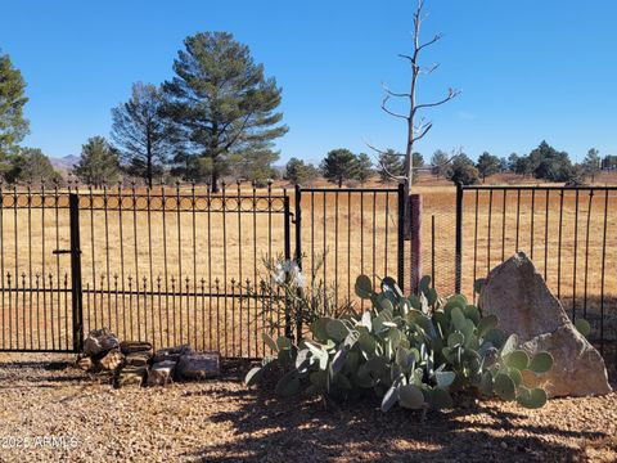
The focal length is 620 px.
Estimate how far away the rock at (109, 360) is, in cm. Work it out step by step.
Endpoints: (101, 370), (120, 352)
Real size: about 28.2 cm
Size in the image = sqrt((120 - 101)^2 + (370 - 352)^2) = 26 px
Depth = focal length * real size / size in the image = 620 * 28.2 / 26 = 672.5 cm
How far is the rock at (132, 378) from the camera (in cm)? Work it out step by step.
Endpoints: (113, 378), (147, 375)
Real size: about 33.8 cm
Size in the image = sqrt((147 - 113)^2 + (378 - 375)^2) = 34 px
Depth = focal length * real size / size in the image = 620 * 33.8 / 34 = 616.4 cm
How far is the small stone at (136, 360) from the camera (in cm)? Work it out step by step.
Endpoints: (122, 358), (150, 359)
Real size: about 29.4 cm
Size in the image = sqrt((150 - 122)^2 + (359 - 358)^2) = 28 px
Depth = focal length * real size / size in the image = 620 * 29.4 / 28 = 651.0 cm
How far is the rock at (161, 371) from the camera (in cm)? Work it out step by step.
Endpoints: (147, 373), (173, 373)
Real size: about 25.6 cm
Size in the image = 173 - 147 = 26 px
Depth = focal length * real size / size in the image = 620 * 25.6 / 26 = 610.5 cm
